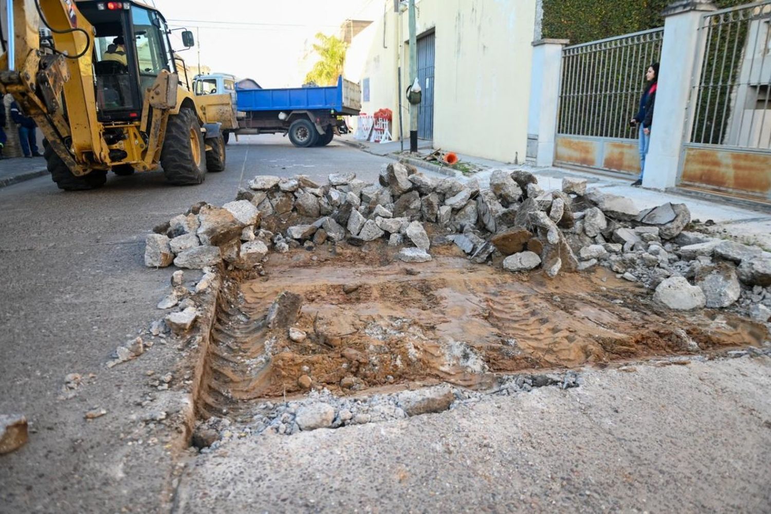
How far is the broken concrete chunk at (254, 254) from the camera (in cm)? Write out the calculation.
Endpoints: (238, 253), (267, 253)
Actual size ~ 27.7 cm
Size in pixels = 267 - 238 = 29 px
Focal length ~ 530 px
Distance from the camera = focal length * actual size / size in pixels = 530 * 27.7 / 29 = 506.2 cm
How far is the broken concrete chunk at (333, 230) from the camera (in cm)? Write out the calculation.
Endpoints: (323, 221), (343, 239)
Actual size ~ 30.0 cm
Size in pixels = sqrt((343 - 323)**2 + (239 - 221)**2) = 27 px
Distance from the camera = focal length * actual size / size in pixels = 530 * 30.0 / 27 = 588.9 cm
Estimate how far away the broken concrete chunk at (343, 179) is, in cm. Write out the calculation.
Endpoints: (327, 179), (355, 178)
Actual size ~ 35.4 cm
Size in pixels = sqrt((355 - 327)**2 + (179 - 178)**2) = 28 px
Distance from the camera = focal length * actual size / size in pixels = 530 * 35.4 / 28 = 670.1 cm
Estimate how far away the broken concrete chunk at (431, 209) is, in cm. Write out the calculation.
Endpoints: (431, 192), (431, 222)
Actual size ~ 34.7 cm
Size in pixels = 222 - 192 = 30 px
Distance from the camera = focal length * actual size / size in pixels = 530 * 34.7 / 30 = 613.0 cm
